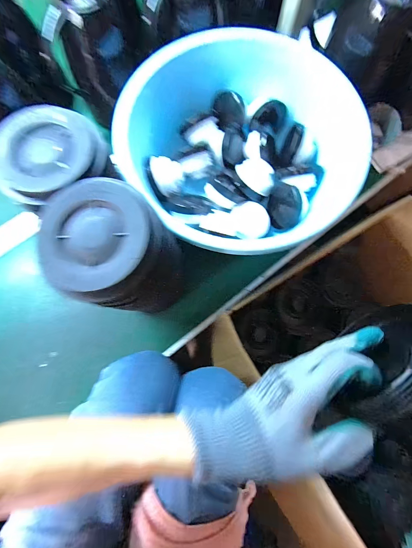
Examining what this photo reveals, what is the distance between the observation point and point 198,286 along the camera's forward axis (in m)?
0.489

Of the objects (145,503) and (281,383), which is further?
(145,503)

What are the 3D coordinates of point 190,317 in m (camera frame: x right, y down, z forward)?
(-0.028, 0.079, 0.494)

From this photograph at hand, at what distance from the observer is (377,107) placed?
501 mm

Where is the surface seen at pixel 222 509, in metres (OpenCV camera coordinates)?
(0.019, 0.276, 0.319)

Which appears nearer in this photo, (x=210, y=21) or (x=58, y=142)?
(x=58, y=142)

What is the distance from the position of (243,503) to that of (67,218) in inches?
16.39

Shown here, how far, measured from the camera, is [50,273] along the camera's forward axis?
0.256 m

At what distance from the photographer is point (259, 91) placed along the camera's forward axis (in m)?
0.507

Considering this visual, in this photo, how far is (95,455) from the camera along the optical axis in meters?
0.218

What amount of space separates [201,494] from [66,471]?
0.176m

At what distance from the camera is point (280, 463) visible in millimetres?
212

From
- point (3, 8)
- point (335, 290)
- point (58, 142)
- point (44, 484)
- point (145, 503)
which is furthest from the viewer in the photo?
point (335, 290)

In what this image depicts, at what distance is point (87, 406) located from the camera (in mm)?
342

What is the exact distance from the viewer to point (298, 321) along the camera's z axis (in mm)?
671

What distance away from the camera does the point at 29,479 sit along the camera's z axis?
7.97 inches

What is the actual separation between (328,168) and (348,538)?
1.954ft

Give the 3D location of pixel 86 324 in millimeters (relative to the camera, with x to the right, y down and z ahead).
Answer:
(-205, 86, 468)

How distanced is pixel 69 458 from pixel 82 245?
0.584 feet

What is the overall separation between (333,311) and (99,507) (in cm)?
56.6

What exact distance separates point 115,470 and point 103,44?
22.72 inches

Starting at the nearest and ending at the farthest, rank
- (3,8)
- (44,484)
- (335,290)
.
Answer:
(44,484)
(3,8)
(335,290)

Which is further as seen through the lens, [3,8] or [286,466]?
[3,8]
